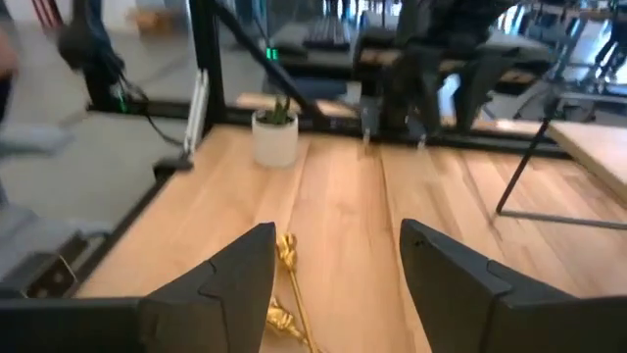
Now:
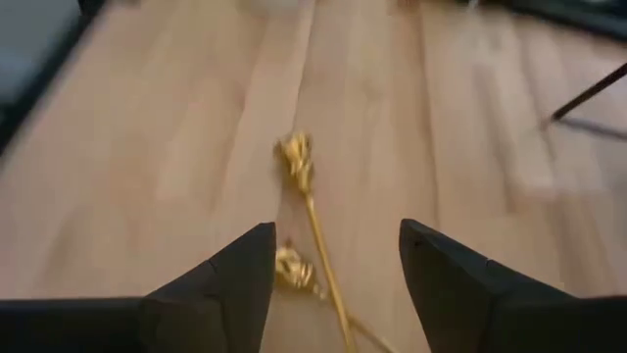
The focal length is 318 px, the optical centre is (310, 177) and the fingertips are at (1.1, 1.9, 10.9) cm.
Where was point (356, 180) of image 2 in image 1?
[330, 263]
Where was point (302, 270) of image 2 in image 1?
[284, 317]
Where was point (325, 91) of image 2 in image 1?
[310, 210]
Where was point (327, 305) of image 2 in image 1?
[303, 344]
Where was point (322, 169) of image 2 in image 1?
[306, 258]
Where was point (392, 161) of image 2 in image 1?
[361, 250]
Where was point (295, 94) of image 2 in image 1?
[288, 213]
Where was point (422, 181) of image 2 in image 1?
[386, 262]
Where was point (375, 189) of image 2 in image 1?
[347, 268]
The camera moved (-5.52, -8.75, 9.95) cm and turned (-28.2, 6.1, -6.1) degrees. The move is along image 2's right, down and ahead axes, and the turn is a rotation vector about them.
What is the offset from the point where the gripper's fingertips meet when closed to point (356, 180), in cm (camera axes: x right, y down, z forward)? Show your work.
In image 1: (330, 263)
Lens distortion: small
Without the rotation = (330, 263) rotated by (28.2, -6.1, 6.1) degrees = (295, 103)
Shift in y = 103 − 180 = -77 px
Pixels from centre = 103 − 177 = -74 px
Depth = (focal length × move down − pixels from centre × move ahead) ÷ shift = (318 × (-8.75) − (-74) × 9.95) ÷ (-77) = (-2782.5 − (-736.3)) ÷ (-77) = -2046.2 ÷ (-77) = 26.6 cm
Right of the camera = (x − centre x) × depth ÷ focal length = (356 − 310) × 26.6 ÷ 318 = 3.8 cm
Down from the camera = (y − centre y) × depth ÷ focal length = (180 − 177) × 26.6 ÷ 318 = 0.3 cm
Offset = (right, down, depth) − fingertips = (3.8, 0.3, 26.6) − (1.1, 1.9, 10.9) = (2.7, -1.6, 15.7) cm
Is that point where the fingertips would close? no
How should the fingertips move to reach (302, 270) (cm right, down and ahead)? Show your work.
In image 1: (284, 317)
Lens distortion: small
Without the rotation = (284, 317) rotated by (28.2, -6.1, 6.1) degrees = (247, 148)
Shift in y = 148 − 270 = -122 px
Pixels from centre = 148 − 177 = -29 px
Depth = (focal length × move down − pixels from centre × move ahead) ÷ shift = (318 × (-8.75) − (-29) × 9.95) ÷ (-122) = (-2782.5 − (-288.55)) ÷ (-122) = -2493.95 ÷ (-122) = 20.4 cm
Right of the camera = (x − centre x) × depth ÷ focal length = (302 − 310) × 20.4 ÷ 318 = -0.5 cm
Down from the camera = (y − centre y) × depth ÷ focal length = (270 − 177) × 20.4 ÷ 318 = 6.0 cm
Offset = (right, down, depth) − fingertips = (-0.5, 6.0, 20.4) − (1.1, 1.9, 10.9) = (-1.6, 4.1, 9.5) cm
Is that point where the fingertips would close? no
